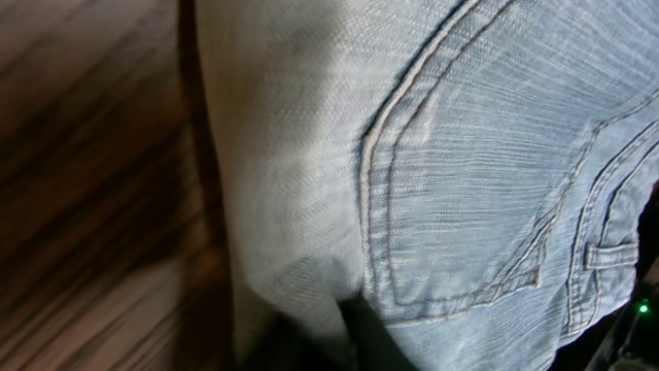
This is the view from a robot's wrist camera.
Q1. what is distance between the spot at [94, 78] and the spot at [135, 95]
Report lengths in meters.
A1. 0.009 m

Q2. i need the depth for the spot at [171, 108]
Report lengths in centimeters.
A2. 8.5 cm

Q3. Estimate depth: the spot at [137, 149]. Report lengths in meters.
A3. 0.084 m

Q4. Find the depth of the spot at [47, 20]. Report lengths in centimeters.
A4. 6.9 cm

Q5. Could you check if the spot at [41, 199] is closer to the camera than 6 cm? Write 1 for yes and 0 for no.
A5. 0

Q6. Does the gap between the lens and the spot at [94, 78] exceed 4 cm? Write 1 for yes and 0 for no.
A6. 1

